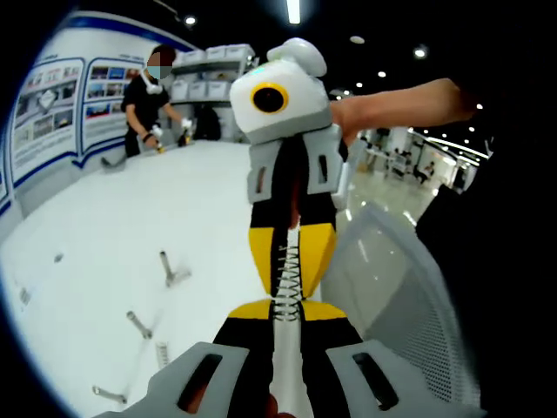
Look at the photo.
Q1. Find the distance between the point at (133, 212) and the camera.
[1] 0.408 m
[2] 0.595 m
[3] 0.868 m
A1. [1] 0.408 m

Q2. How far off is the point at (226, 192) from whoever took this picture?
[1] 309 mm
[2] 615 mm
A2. [2] 615 mm

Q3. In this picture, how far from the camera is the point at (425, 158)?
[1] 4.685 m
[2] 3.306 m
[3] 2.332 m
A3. [1] 4.685 m

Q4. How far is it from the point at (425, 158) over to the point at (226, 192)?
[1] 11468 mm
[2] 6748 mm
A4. [2] 6748 mm

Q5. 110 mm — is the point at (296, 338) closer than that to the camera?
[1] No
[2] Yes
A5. [1] No

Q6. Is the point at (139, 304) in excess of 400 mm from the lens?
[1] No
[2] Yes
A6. [1] No

